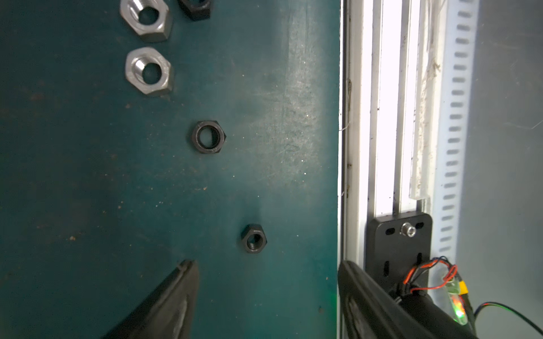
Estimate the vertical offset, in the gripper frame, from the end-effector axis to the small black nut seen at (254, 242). Down 3.2 cm.
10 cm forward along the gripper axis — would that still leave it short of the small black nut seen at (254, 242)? Nope.
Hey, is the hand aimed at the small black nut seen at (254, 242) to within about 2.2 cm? Nope.
